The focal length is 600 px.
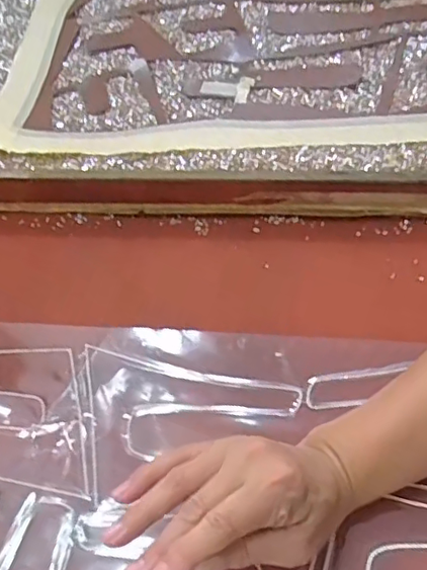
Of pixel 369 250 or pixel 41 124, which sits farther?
pixel 41 124

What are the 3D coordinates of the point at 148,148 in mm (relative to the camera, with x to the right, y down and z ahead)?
(-61, -128, 574)

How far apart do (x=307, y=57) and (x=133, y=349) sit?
1.239 feet

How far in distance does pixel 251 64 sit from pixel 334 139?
153mm

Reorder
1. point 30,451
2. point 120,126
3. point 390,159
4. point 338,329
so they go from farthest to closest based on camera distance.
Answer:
point 120,126
point 390,159
point 338,329
point 30,451

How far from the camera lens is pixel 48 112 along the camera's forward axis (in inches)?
25.42

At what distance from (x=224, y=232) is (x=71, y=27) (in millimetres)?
379

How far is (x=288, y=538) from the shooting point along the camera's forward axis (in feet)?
0.989

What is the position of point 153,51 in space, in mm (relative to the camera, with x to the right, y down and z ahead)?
(-66, -259, 682)

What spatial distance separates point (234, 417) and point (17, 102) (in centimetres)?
41.8

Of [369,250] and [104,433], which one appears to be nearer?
[104,433]

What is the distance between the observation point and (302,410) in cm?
40.9

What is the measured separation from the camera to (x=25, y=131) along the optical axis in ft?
1.994

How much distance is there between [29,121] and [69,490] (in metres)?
0.390

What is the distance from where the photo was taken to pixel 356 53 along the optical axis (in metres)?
0.629

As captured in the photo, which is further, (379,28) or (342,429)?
(379,28)

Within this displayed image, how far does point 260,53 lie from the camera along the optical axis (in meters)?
0.654

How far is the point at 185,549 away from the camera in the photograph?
28.5cm

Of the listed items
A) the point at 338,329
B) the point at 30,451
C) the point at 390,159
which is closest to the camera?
the point at 30,451

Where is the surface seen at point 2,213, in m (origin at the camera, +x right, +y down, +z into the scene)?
(-0.197, -0.067, 0.576)

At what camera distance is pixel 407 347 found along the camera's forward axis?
425 millimetres

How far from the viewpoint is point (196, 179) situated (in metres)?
0.509

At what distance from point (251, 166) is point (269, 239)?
0.256 ft
